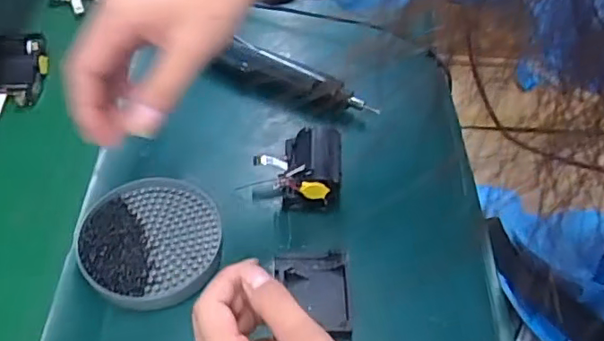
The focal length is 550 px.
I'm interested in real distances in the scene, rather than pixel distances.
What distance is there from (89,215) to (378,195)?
25.7 cm

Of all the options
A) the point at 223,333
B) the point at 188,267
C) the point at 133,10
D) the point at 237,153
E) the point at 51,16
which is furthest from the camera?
the point at 51,16

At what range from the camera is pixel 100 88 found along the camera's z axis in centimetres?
34.7

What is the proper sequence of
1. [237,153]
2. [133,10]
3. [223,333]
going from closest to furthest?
1. [223,333]
2. [133,10]
3. [237,153]

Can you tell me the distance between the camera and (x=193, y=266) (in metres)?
0.447

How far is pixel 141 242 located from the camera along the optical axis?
456 mm

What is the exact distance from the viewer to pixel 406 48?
2.145 feet

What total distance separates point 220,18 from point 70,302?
0.245 m

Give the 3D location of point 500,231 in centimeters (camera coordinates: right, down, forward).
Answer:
(23.9, 7.4, 66.8)

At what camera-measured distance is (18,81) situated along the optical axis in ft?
1.994

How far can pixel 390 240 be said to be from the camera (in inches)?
19.73

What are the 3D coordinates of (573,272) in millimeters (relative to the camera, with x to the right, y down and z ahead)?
(260, 97, 531)

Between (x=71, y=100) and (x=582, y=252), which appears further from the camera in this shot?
(x=582, y=252)

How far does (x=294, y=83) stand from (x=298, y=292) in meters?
0.228

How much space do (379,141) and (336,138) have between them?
7.4cm

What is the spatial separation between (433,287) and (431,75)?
0.256 metres

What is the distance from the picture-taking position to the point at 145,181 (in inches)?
19.23

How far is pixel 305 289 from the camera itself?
447mm

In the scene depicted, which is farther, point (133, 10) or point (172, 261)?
point (172, 261)

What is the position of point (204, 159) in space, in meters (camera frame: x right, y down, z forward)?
(-0.091, -0.011, 0.520)

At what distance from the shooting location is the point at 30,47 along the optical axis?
610mm

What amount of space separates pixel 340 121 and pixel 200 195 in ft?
0.553
